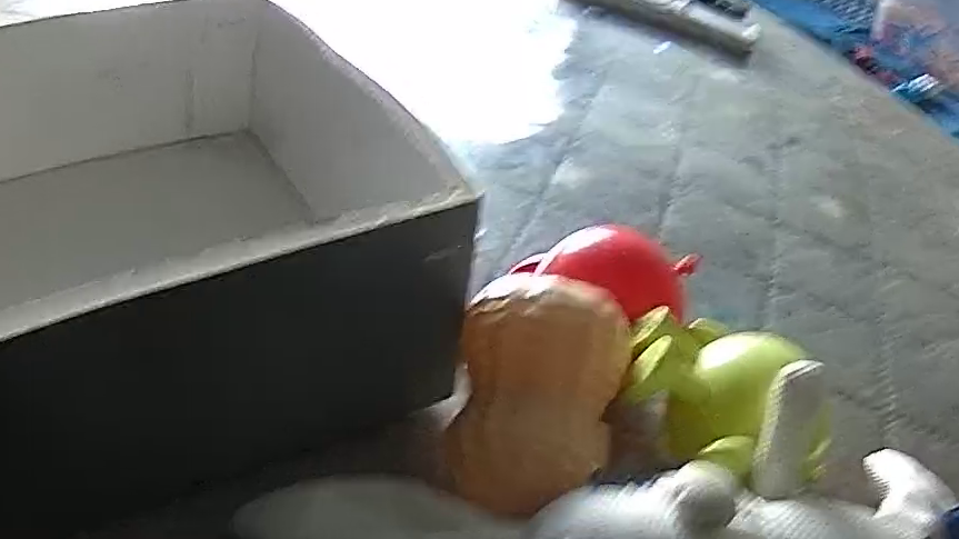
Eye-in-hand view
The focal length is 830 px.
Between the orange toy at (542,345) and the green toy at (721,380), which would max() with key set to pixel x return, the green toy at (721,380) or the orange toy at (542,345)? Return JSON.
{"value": "the green toy"}
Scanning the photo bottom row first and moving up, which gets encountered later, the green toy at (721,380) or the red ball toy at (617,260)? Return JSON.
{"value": "the red ball toy"}
